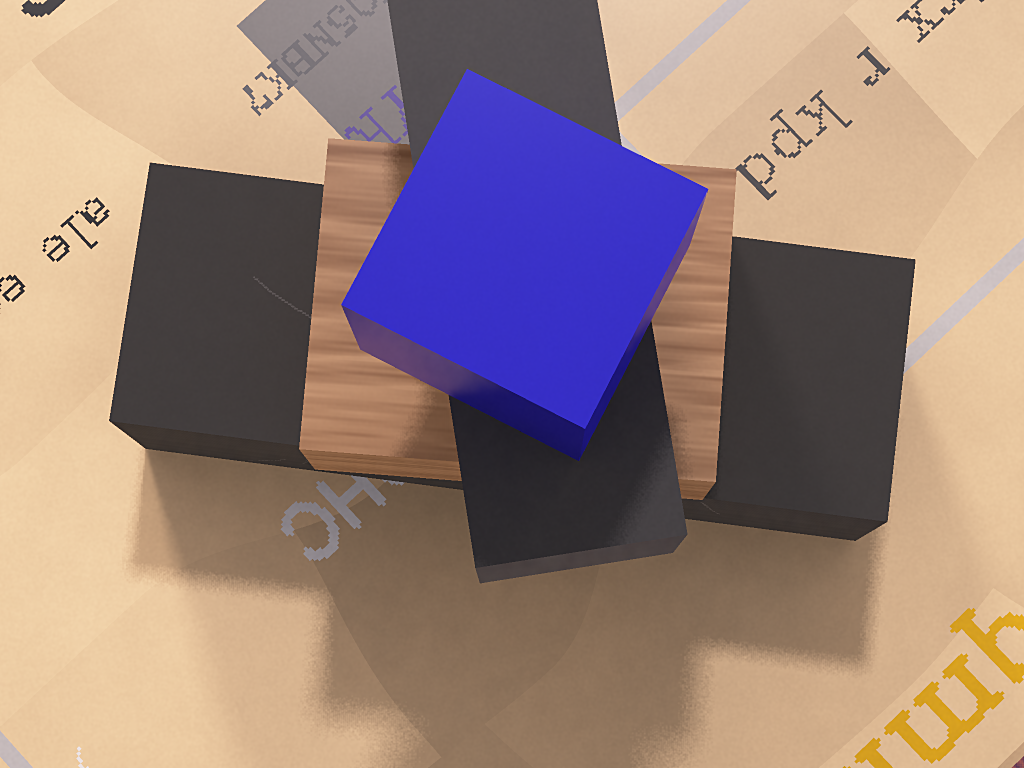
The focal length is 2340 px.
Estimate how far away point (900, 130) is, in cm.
42.2
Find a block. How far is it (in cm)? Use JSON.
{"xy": [522, 264], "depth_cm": 28.7}
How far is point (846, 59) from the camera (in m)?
0.424
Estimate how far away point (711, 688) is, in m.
0.407
